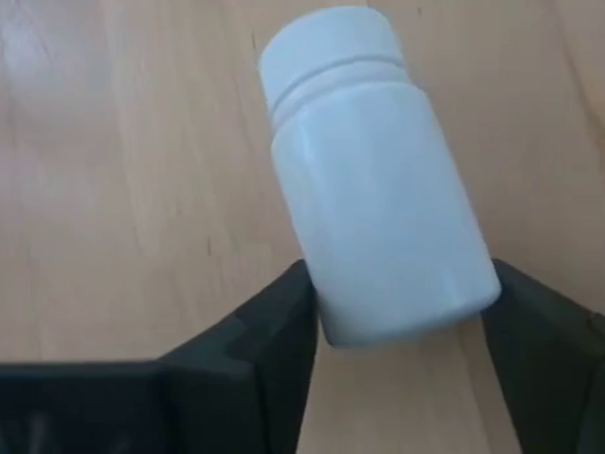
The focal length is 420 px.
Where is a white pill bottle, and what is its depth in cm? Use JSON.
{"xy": [400, 267], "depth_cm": 8.8}
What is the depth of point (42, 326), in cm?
13.3
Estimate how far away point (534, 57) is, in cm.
10.6
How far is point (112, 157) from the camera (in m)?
0.131
